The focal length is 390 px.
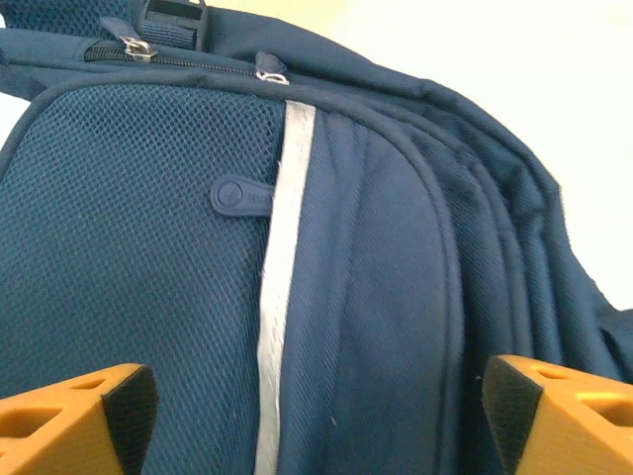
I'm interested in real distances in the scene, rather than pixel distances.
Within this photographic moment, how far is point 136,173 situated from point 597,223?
20.2 centimetres

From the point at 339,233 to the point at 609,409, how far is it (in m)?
0.076

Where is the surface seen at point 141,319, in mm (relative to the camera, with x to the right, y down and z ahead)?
(-51, 25, 116)

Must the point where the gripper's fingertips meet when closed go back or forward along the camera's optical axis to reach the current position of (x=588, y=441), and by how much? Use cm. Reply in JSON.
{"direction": "back", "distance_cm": 3.4}

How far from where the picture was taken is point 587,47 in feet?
0.669

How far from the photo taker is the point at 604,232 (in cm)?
18.1

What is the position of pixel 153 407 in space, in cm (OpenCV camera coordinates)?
(-3.9, 4.1, 9.4)

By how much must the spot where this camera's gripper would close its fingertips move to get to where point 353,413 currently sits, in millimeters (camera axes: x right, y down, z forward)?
(10, 18, 23)

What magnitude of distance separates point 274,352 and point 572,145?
7.13 inches

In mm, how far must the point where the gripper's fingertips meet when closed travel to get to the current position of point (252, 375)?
28

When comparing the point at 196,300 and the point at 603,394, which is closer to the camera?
the point at 603,394

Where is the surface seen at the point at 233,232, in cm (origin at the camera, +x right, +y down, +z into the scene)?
(-2.5, -0.2, 12.0)

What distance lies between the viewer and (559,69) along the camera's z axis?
203 mm

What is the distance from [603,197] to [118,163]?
21.3cm

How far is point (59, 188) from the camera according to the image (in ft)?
0.414

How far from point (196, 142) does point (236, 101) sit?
0.063 ft

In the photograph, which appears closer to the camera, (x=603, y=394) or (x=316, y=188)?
(x=603, y=394)

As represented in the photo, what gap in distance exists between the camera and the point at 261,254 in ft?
0.389

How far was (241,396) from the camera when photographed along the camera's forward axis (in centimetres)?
11.1

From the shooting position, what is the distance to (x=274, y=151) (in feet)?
0.409

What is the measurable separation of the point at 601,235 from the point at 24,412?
0.728 feet

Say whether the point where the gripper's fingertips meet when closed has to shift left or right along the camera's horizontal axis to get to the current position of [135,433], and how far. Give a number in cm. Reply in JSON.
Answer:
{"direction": "left", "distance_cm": 4.1}

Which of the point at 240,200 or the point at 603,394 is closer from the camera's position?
the point at 603,394

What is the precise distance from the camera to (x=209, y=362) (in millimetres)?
111

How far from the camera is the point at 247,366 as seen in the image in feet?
0.369
